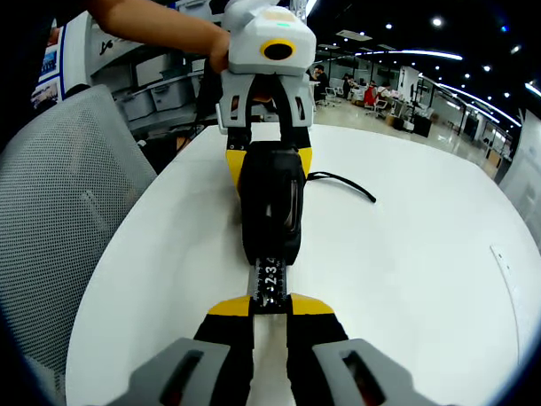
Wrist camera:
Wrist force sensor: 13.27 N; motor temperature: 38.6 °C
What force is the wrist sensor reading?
The wrist force sensor reads 13.27 N.
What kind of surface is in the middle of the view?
It is a smooth white tabletop with a rounded edge.
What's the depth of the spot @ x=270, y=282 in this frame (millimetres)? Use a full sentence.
The camera sees the spot @ x=270, y=282 at a depth of 124 mm.
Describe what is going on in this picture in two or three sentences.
A black item that looks like a tape measure is held by a white, black and yellow gripper, with a person's arm reaching in from above. The gripper closest to the camera is pinching the numbered strip that comes out of it. A mesh chair and shelves are on the left, and a large room with people is in the background.
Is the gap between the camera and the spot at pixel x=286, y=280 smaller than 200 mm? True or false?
True
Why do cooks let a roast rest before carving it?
Resting helps the meat hold on to its juices when it is cut.
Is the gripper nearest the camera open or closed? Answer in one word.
Closed
